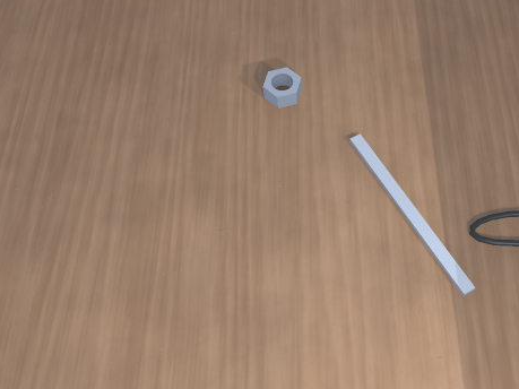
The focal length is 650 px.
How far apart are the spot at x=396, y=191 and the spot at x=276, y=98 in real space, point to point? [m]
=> 0.141 meters
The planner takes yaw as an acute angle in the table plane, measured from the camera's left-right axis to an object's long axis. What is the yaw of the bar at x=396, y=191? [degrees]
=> 63°
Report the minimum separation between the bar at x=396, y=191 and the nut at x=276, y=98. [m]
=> 0.065 meters
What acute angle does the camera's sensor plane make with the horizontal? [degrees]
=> 31°
